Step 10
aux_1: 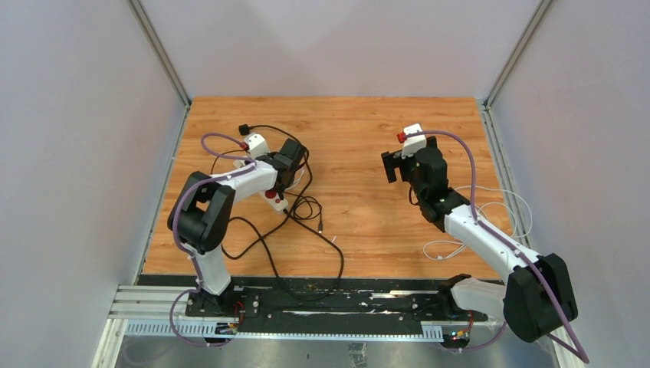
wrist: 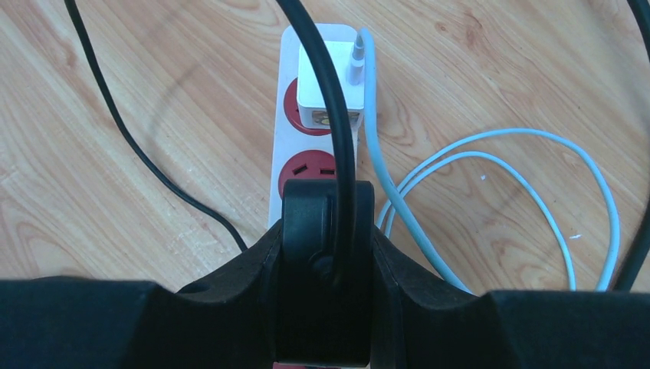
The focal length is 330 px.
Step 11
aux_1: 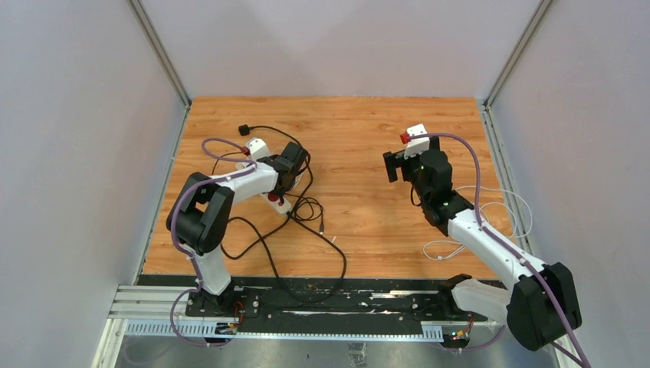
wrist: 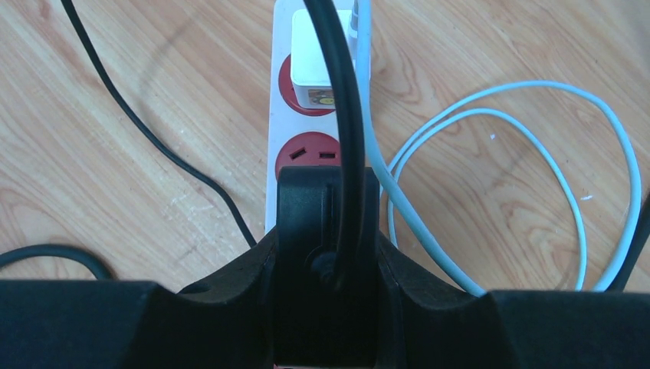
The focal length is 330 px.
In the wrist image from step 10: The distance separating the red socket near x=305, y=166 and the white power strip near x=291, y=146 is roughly 1.2 centimetres.
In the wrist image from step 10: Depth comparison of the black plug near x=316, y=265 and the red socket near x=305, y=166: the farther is the red socket.
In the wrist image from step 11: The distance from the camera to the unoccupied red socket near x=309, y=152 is 16.2 centimetres.
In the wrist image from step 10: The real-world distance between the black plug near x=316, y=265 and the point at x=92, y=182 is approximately 18.5 centimetres.
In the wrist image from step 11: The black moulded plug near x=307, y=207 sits 9.7 centimetres from the camera.
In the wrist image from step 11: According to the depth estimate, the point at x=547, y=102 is 19.1 centimetres from the camera.
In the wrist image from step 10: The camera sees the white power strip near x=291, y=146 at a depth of 17.2 centimetres.
